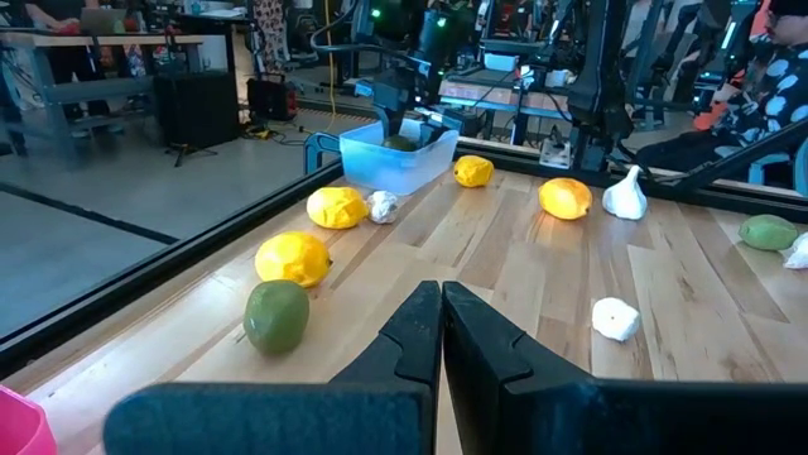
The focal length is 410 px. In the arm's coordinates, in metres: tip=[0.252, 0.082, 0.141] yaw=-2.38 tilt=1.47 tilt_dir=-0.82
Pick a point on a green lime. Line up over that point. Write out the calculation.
Green lime: pixel (275, 314)
Where the gripper would land: below the image
Gap right in the image ≈ -0.096 m
Gap up in the image ≈ 0.143 m
Image right, in the arm's axes = (cos(yaw), sin(yaw)) = (cos(-2.38), sin(-2.38)) = (-0.724, -0.690)
Image up, in the arm's axes = (-sin(yaw), cos(yaw)) = (0.690, -0.724)
Move = gap right × image right + gap up × image up = -0.096 × (-0.724, -0.690) + 0.143 × (0.690, -0.724) = (0.168, -0.037) m
Target = tip + move = (0.252, 0.082) + (0.168, -0.037) = (0.420, 0.045) m
Length of the move = √(0.168² + (-0.037)²) = 0.172 m
Already lined up (within 0.02 m)? 0.172 ≥ 0.02, so no
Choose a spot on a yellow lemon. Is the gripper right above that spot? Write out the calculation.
Yellow lemon: pixel (293, 259)
Where the gripper would land: below the image
Gap right in the image ≈ -0.100 m
Gap up in the image ≈ 0.211 m
Image right, in the arm's axes = (cos(yaw), sin(yaw)) = (cos(-2.38), sin(-2.38)) = (-0.724, -0.690)
Image up, in the arm's axes = (-sin(yaw), cos(yaw)) = (0.690, -0.724)
Move = gap right × image right + gap up × image up = -0.100 × (-0.724, -0.690) + 0.211 × (0.690, -0.724) = (0.218, -0.084) m
Target = tip + move = (0.252, 0.082) + (0.218, -0.084) = (0.470, -0.002) m
Length of the move = √(0.218² + (-0.084)²) = 0.234 m
Lined up (within 0.02 m)? 0.234 ≥ 0.02, so no
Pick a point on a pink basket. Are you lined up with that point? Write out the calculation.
Pink basket: pixel (27, 436)
Where the gripper would land: below the image
Gap right in the image ≈ -0.168 m
Gap up in the image ≈ 0.029 m
Image right, in the arm's axes = (cos(yaw), sin(yaw)) = (cos(-2.38), sin(-2.38)) = (-0.724, -0.690)
Image up, in the arm's axes = (-sin(yaw), cos(yaw)) = (0.690, -0.724)
Move = gap right × image right + gap up × image up = -0.168 × (-0.724, -0.690) + 0.029 × (0.690, -0.724) = (0.142, 0.095) m
Target = tip + move = (0.252, 0.082) + (0.142, 0.095) = (0.394, 0.177) m
Length of the move = √(0.142² + 0.095²) = 0.171 m
Lined up (within 0.02 m)? 0.171 ≥ 0.02, so no
